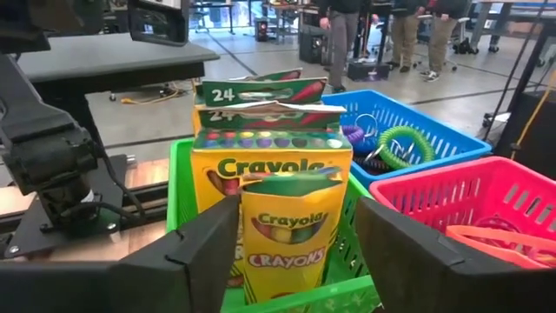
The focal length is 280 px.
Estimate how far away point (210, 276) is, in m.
0.070
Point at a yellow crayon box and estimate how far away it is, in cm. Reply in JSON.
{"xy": [290, 201], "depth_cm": 10.2}
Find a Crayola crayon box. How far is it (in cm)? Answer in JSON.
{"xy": [267, 136], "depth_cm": 13.0}
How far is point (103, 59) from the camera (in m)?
0.670
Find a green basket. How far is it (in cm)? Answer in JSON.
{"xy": [346, 295], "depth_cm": 11.7}
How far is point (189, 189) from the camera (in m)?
0.199
